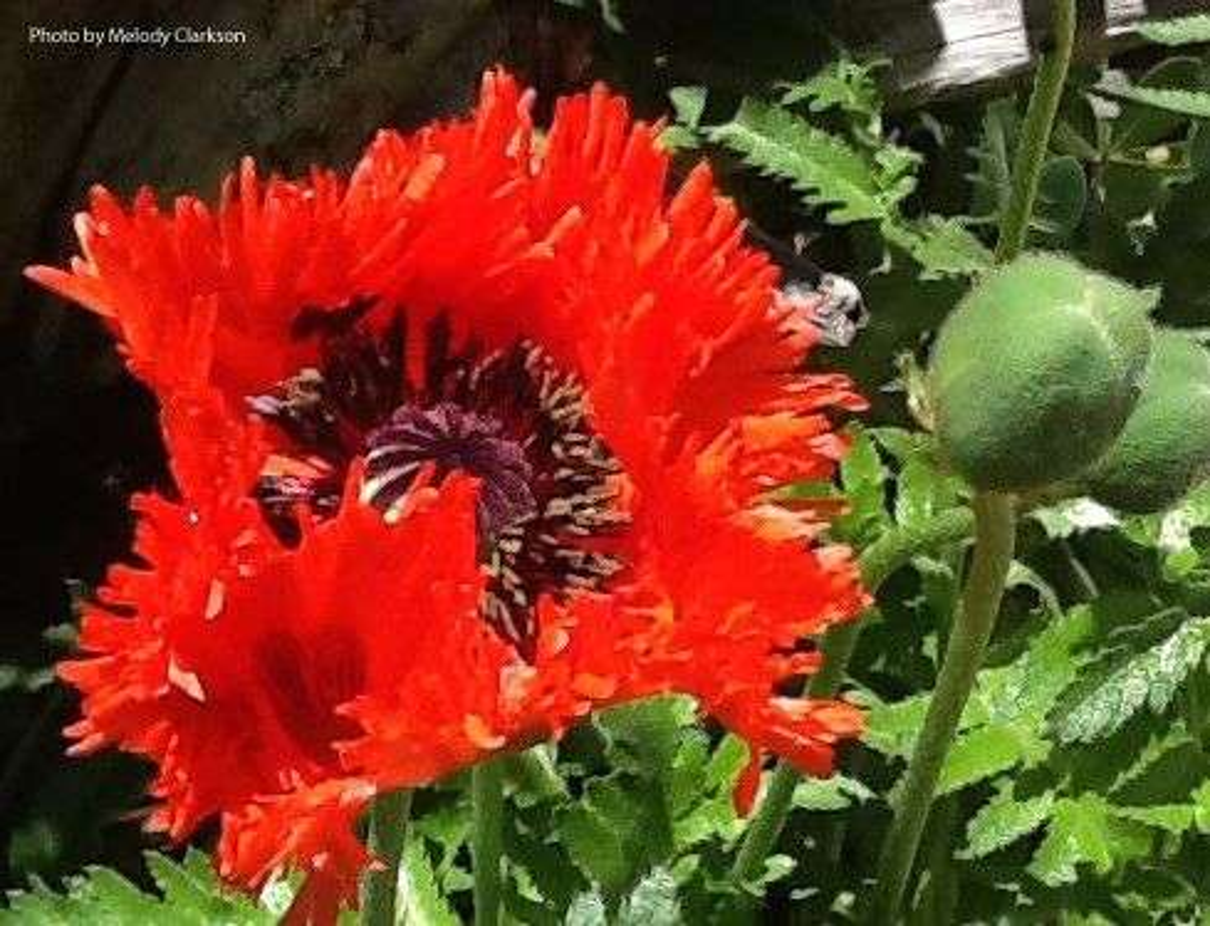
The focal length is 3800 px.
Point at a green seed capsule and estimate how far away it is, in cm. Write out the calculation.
Pixel: (1038, 372)
Opposite edges: (961, 474), (1109, 278)
Size in the image = √((1109 - 961)² + (474 - 278)²) = 246 px
Real size ≈ 3.3 cm
Distance from the camera = focal length × real size / size in the image = 3800 × 3.3 / 246 = 51.0 cm
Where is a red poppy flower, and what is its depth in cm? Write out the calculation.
Pixel: (454, 474)
Opposite edges: (75, 682), (773, 295)
Size in the image = √((773 - 75)² + (682 - 295)²) = 798 px
Real size ≈ 10.7 cm
Distance from the camera = focal length × real size / size in the image = 3800 × 10.7 / 798 = 51.0 cm
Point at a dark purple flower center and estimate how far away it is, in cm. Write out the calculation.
Pixel: (444, 439)
Opposite edges: (285, 380), (612, 533)
Size in the image = √((612 - 285)² + (533 - 380)²) = 361 px
Real size ≈ 5.2 cm
Distance from the camera = focal length × real size / size in the image = 3800 × 5.2 / 361 = 54.7 cm
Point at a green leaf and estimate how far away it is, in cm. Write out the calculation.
Pixel: (812, 162)
Opposite edges: (728, 122), (892, 204)
Size in the image = √((892 - 728)² + (204 - 122)²) = 183 px
Real size ≈ 3.7 cm
Distance from the camera = focal length × real size / size in the image = 3800 × 3.7 / 183 = 76.8 cm
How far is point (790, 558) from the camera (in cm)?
49.3
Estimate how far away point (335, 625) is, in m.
0.477
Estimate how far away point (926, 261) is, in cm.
76.5
